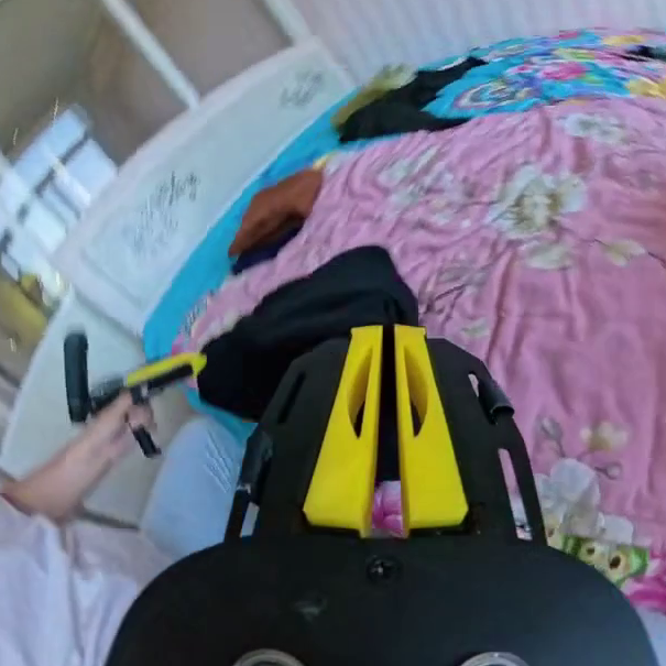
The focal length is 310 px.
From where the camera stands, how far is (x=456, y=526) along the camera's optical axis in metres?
0.054

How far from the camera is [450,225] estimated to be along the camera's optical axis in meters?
0.489

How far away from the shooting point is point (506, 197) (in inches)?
17.46

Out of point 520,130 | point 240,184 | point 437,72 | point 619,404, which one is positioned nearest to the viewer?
point 619,404

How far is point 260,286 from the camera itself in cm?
74.4

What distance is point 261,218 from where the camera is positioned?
32.52 inches

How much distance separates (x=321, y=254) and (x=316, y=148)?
0.920 metres

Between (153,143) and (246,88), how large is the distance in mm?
599

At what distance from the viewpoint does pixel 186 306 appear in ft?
3.456

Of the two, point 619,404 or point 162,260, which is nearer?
point 619,404

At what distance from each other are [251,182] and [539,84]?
1329 millimetres

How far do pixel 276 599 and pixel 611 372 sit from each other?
1.098 feet

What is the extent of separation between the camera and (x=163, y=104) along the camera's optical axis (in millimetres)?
1230

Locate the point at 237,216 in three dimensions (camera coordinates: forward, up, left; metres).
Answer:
(1.288, 0.505, 0.433)

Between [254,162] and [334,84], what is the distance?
0.874 metres

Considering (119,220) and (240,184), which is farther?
(240,184)

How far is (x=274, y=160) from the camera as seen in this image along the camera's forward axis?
1512mm

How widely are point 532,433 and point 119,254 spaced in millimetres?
1458

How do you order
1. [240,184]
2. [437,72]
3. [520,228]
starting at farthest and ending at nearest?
1. [240,184]
2. [437,72]
3. [520,228]

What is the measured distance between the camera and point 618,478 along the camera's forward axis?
0.175 m

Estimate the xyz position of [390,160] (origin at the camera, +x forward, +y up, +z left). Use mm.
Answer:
(746, 466, -141)

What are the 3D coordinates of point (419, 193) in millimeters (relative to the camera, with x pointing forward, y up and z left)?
(589, 294, -175)

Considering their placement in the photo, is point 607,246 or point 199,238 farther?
point 199,238
